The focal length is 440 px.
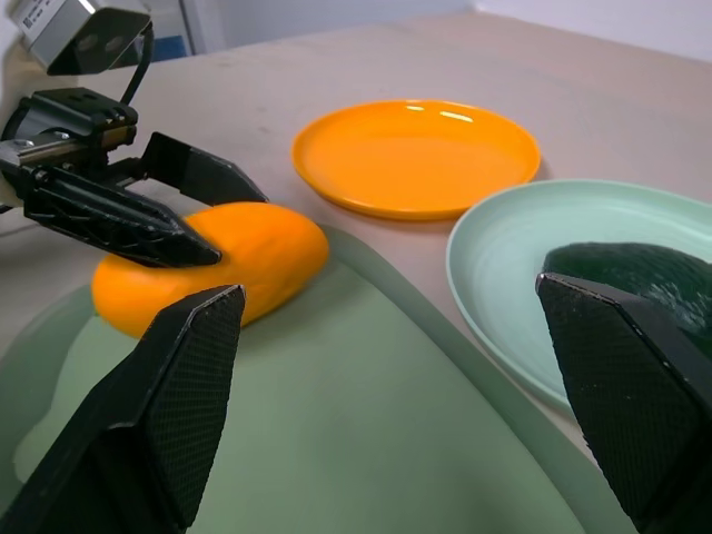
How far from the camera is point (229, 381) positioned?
0.301 feet

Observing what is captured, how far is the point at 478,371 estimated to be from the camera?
0.21 m

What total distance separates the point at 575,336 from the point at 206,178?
230 mm

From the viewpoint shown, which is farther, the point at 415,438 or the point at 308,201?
the point at 308,201

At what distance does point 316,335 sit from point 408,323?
0.158 ft

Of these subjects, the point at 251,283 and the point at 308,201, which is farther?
the point at 308,201

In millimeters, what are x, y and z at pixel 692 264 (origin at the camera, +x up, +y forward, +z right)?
(1, 202, 160)

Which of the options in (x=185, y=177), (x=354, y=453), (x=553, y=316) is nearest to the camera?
(x=553, y=316)

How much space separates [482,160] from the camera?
1.200 feet

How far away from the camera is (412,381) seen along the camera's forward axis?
20.3 cm

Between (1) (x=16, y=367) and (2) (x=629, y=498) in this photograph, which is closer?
(2) (x=629, y=498)

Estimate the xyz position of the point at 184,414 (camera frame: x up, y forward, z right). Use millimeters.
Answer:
(-23, 69, -26)

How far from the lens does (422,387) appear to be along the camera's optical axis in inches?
7.88

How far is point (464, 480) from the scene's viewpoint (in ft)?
0.55

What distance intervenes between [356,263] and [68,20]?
18.2 centimetres

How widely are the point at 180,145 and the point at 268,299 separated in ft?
0.38

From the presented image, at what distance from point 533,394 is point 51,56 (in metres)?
0.26

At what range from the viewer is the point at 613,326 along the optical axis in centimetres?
7.4

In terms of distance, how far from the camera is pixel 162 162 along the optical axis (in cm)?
26.3

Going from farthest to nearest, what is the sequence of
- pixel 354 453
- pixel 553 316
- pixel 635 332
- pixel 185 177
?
pixel 185 177 > pixel 354 453 > pixel 553 316 > pixel 635 332

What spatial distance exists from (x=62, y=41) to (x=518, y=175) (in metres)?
0.29

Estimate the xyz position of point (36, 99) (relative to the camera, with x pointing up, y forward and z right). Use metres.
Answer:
(0.079, 0.205, -0.148)

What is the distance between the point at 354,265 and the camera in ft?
0.87
